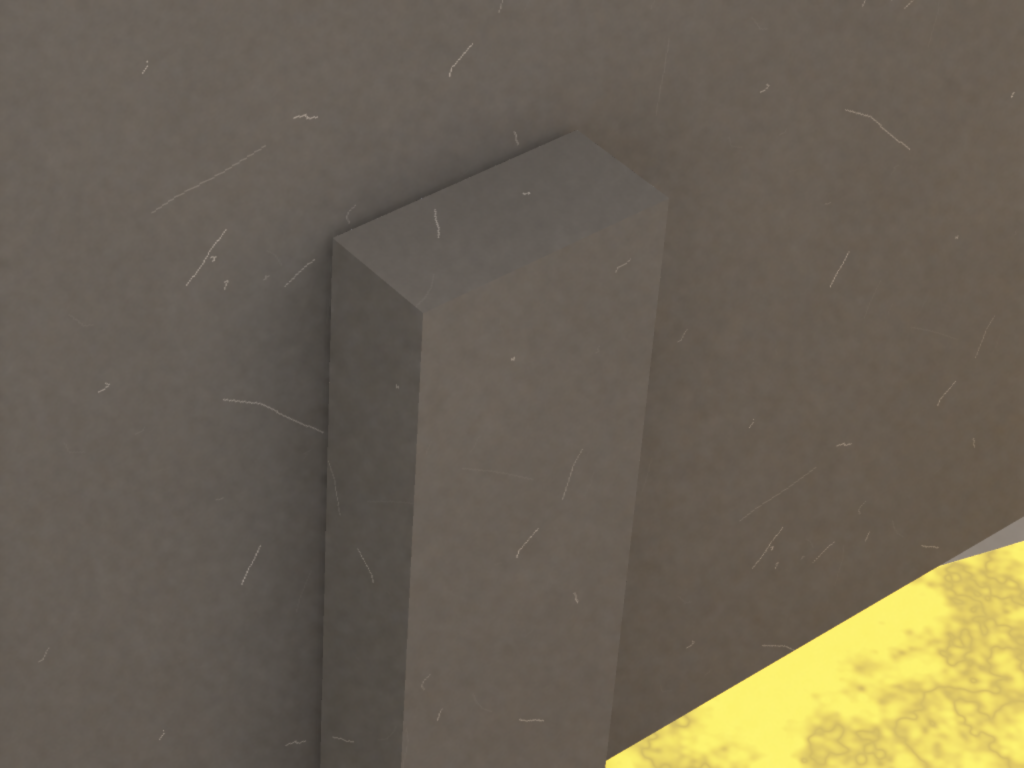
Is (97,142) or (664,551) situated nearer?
(97,142)

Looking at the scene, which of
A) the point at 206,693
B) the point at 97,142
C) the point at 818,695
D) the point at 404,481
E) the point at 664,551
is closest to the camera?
the point at 97,142

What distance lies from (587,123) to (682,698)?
18.4cm

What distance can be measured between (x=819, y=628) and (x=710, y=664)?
0.04 meters

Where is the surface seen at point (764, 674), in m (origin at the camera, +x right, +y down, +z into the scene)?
(0.069, 0.080, 0.844)

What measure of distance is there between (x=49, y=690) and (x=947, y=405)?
0.806 feet

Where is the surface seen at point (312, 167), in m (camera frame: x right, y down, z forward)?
(-0.033, -0.036, 0.515)

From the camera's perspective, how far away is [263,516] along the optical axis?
558 mm

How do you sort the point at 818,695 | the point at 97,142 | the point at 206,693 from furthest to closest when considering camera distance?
1. the point at 818,695
2. the point at 206,693
3. the point at 97,142

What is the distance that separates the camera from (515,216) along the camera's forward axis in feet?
1.75

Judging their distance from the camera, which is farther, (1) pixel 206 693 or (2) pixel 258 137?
(1) pixel 206 693

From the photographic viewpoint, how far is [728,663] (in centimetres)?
70.1

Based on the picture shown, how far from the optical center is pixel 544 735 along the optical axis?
2.007 ft

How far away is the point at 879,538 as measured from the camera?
71.6 centimetres

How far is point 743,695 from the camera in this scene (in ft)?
2.75

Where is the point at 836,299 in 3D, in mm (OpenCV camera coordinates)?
(68, -18, 646)

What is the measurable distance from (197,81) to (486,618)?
0.14 metres

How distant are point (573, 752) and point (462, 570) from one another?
0.08m

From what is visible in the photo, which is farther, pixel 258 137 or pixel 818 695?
pixel 818 695

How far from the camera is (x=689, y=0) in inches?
21.94

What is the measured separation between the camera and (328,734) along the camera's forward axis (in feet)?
1.98

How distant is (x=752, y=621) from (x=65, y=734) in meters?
0.20

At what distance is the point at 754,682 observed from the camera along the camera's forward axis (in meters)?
0.84
